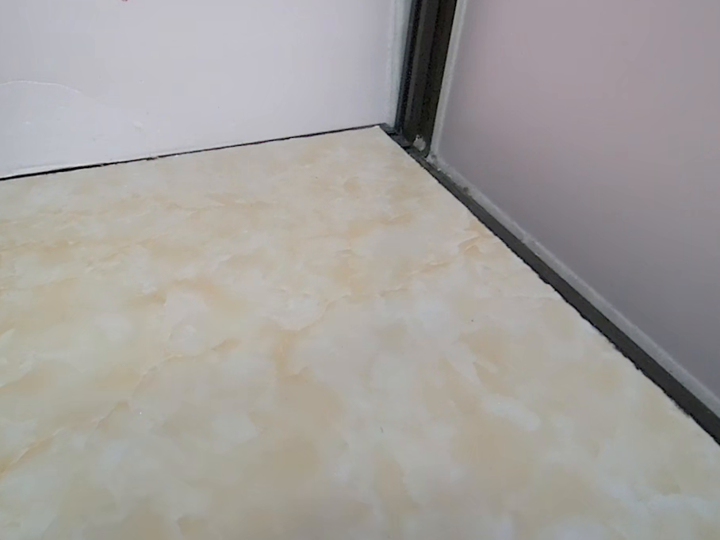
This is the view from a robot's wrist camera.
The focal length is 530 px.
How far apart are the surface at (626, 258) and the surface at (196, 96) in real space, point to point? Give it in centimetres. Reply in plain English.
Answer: The surface at (626, 258) and the surface at (196, 96) sit about 35.8 cm from each other.
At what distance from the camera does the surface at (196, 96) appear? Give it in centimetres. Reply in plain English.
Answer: The surface at (196, 96) sits 46.7 cm from the camera.
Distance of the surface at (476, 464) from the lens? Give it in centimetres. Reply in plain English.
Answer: Relative to the camera, the surface at (476, 464) sits at a depth of 23.9 cm.
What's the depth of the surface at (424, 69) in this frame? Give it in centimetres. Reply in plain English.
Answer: The distance between the lens and the surface at (424, 69) is 52.4 cm.
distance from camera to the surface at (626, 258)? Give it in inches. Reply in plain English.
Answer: The surface at (626, 258) is at a depth of 14.9 in.
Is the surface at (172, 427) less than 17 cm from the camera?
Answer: no
